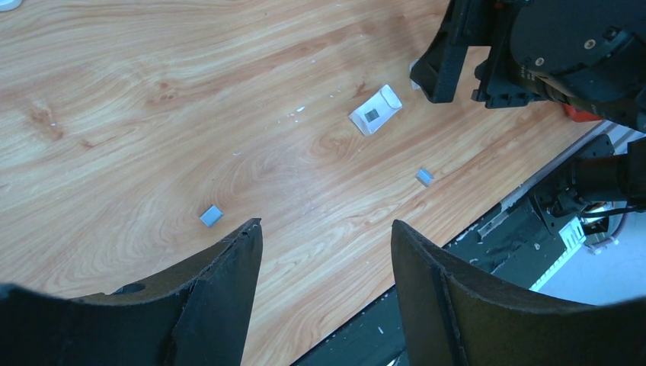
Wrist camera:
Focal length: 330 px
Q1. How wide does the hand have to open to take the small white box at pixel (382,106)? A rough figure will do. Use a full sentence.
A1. From the image, the width of the small white box at pixel (382,106) is estimated at 31mm.

